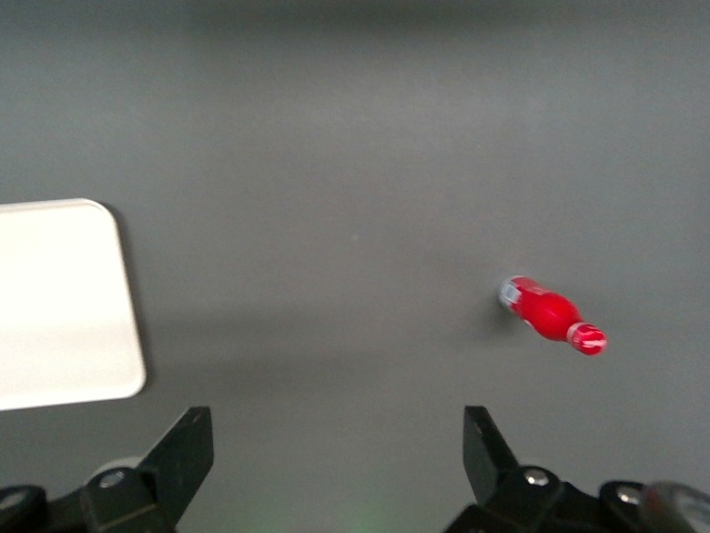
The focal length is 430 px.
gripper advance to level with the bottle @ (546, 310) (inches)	12.0
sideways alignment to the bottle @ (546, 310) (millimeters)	209 to the right
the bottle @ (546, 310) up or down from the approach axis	down
